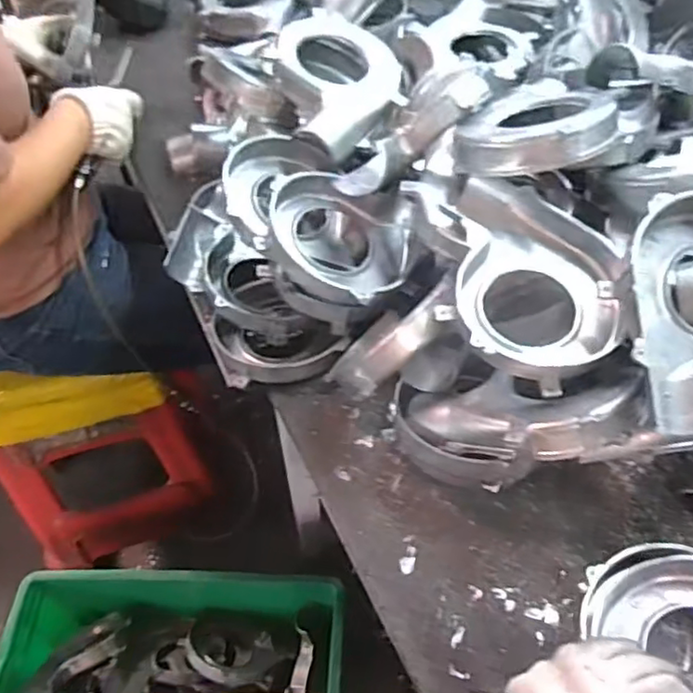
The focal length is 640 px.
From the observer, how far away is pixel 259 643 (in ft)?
3.46

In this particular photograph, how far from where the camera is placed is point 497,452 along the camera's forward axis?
1.724 ft

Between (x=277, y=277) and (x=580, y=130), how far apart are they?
312mm

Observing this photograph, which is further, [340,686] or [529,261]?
[340,686]

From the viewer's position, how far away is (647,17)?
2.929ft

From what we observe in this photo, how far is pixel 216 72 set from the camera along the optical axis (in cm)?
79.1

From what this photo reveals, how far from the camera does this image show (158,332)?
113.2cm

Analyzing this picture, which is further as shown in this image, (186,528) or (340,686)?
(186,528)

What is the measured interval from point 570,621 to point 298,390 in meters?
0.33

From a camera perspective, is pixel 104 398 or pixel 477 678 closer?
pixel 477 678

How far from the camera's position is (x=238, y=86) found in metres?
0.78

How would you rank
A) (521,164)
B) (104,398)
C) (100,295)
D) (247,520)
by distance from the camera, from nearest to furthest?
(521,164), (100,295), (104,398), (247,520)

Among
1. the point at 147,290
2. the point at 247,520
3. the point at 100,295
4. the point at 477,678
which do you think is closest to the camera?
the point at 477,678

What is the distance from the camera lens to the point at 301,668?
1.00 m

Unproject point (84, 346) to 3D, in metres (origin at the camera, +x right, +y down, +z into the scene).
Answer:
(-0.358, 0.003, 0.916)

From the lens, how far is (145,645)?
1.01 metres

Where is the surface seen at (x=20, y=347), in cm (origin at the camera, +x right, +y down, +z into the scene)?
(-43.9, 0.6, 90.7)

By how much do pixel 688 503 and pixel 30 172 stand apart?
0.76 m

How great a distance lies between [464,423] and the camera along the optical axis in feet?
1.73

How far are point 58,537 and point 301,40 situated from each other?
35.43 inches

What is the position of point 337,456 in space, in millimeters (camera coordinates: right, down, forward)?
(-8, 106, 606)

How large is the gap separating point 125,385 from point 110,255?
19.4cm

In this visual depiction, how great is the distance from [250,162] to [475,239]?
0.919ft
